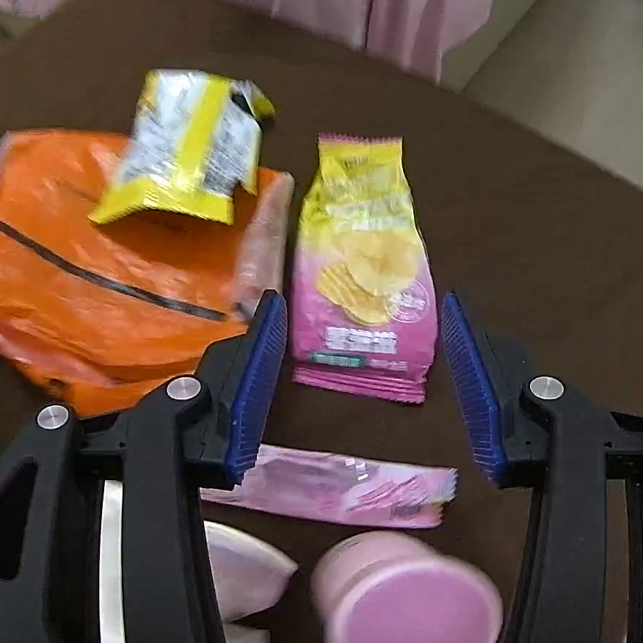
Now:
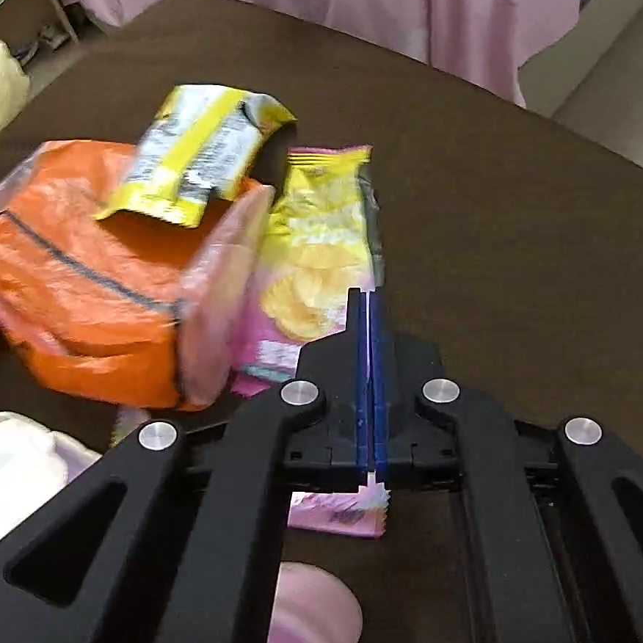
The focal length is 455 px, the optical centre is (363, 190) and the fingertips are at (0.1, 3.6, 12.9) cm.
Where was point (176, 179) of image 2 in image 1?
[199, 172]
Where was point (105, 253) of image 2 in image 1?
[120, 260]
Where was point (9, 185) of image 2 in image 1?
out of view
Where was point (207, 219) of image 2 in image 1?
[239, 213]
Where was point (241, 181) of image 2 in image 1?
[257, 173]
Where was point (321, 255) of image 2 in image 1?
[370, 242]
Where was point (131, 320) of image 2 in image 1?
[181, 331]
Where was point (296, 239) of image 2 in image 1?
[338, 226]
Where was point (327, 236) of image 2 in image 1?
[372, 223]
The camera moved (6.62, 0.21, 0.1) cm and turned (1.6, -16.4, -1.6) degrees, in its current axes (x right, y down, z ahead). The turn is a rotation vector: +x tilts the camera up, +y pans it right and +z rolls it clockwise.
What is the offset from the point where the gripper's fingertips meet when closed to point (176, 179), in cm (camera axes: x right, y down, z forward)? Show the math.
Match in image 1: (199, 172)
Lens distortion: small
With the camera's turn undone = (199, 172) rotated by (-1.6, 16.4, 1.6) degrees = (336, 183)
Shift in x = 336 - 176 = 160 px
Pixels from centre = 336 - 363 = -27 px
Depth = (focal length · move right - pixels from centre · move ahead) / shift = (455 · 6.62 - (-27) · 0.1) / 160 = (3012.1 - (-2.7)) / 160 = 3014.8 / 160 = 18.8 cm
Right of the camera ≈ -8.2 cm
Down from the camera ≈ -0.5 cm
From the fingertips = (right, down, depth) - fingertips = (-8.2, -0.5, 18.8) - (0.1, 3.6, 12.9) = (-8.3, -4.1, 5.9) cm
Between the fingers? no
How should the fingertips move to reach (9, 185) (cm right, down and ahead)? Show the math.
Match in image 1: out of view, so can't triangulate
Depth by eye ≈ 18.6 cm
Right of the camera ≈ -18.7 cm
Down from the camera ≈ -0.3 cm
From the fingertips = (right, down, depth) - fingertips = (-18.7, -0.3, 18.6) - (0.1, 3.6, 12.9) = (-18.8, -3.9, 5.7) cm
Between the fingers? no
